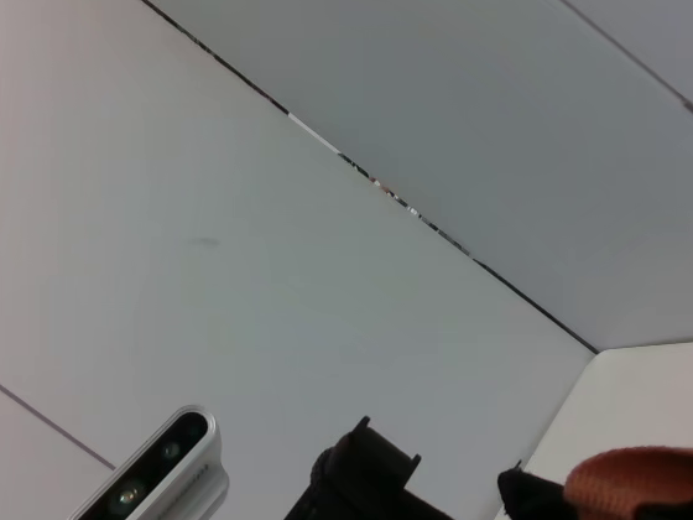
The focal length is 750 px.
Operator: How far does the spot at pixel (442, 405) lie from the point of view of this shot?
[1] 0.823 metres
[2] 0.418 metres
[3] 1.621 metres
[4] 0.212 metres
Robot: 1
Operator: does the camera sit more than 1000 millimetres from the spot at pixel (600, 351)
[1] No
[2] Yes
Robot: 1
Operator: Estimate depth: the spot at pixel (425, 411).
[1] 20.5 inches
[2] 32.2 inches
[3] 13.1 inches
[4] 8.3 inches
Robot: 2
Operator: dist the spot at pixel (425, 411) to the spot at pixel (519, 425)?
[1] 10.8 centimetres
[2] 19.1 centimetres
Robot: 1
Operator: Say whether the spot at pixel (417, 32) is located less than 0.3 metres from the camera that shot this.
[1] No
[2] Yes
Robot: 1
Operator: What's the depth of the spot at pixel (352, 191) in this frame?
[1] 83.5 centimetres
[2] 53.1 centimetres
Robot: 1
